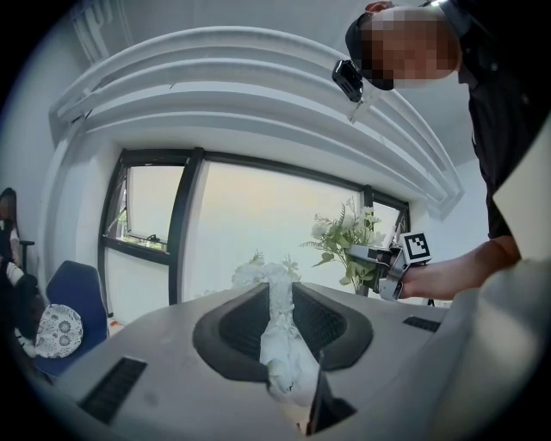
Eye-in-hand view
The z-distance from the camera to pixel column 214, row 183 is 95 cm.
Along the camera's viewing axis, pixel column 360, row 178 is 105 cm out.
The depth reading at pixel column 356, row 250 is 27 cm.
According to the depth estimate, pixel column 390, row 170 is 94 cm from the camera.
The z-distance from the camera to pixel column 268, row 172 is 104 cm.
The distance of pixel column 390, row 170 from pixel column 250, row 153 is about 126 cm.
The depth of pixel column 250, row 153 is 92 cm.
